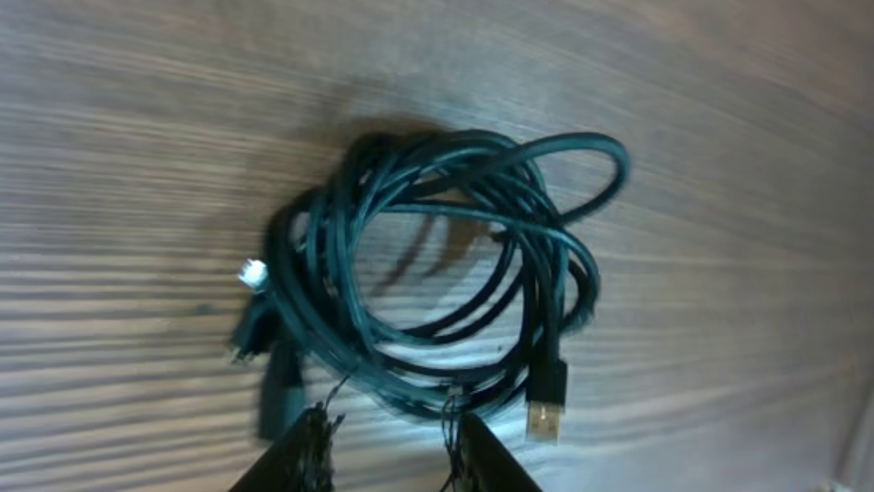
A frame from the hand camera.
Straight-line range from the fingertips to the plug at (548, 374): 0.122 m.
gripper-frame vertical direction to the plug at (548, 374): Down.
